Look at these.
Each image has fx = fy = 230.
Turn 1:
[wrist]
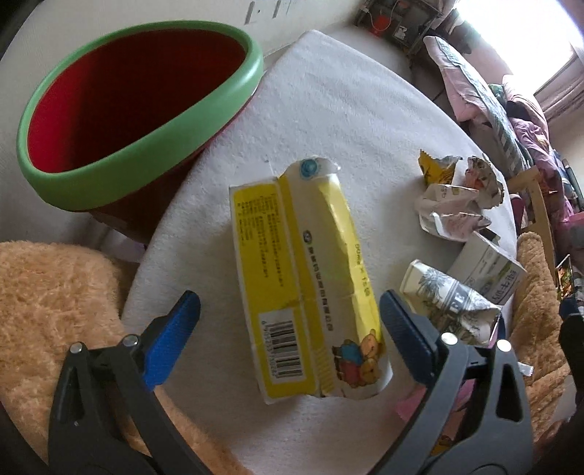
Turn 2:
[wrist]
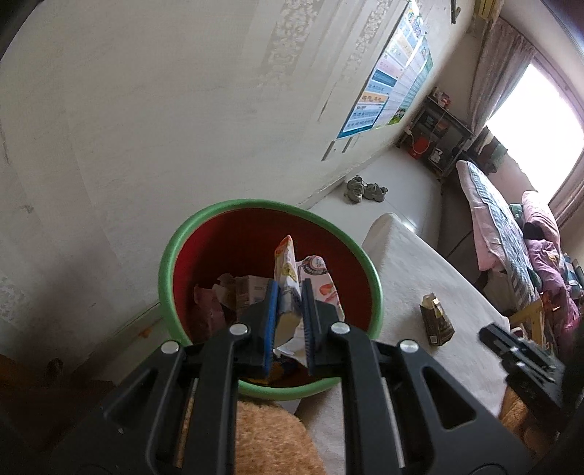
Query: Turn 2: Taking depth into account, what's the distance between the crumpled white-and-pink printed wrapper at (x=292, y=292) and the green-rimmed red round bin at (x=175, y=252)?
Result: 0.146m
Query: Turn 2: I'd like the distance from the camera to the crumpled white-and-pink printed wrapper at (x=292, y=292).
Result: 0.114m
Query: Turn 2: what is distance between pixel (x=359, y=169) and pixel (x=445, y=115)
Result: 1.722m
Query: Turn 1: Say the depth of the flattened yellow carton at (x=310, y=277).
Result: 0.090m
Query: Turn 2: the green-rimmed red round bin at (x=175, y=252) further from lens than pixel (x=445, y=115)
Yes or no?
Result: No
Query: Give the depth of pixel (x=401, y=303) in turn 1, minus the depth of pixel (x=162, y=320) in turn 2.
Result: -0.455m
